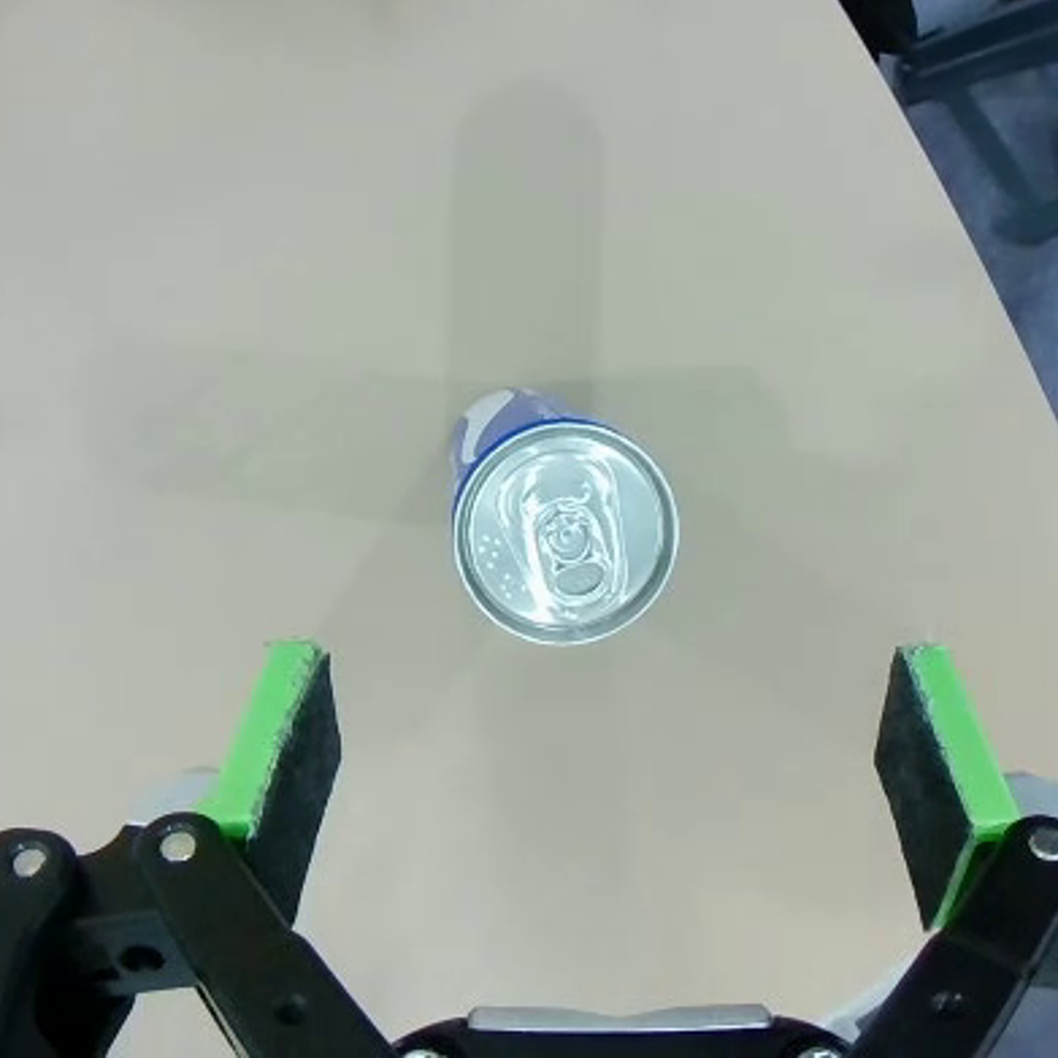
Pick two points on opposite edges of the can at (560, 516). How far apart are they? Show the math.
Real size ≈ 5.2 cm
Opposite edges: (453, 516), (677, 516)
Apparent size = 677 − 453 = 224 px
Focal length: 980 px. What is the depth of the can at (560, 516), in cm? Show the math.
Depth = focal length × real size ÷ apparent size = 980 × 5.2 ÷ 224 = 22.8 cm
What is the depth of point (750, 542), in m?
0.367
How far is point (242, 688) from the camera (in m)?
0.338
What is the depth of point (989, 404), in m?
0.379
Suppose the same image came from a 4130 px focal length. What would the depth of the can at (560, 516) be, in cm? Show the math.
Depth = focal length × real size ÷ apparent size = 4130 × 5.2 ÷ 224 = 95.9 cm
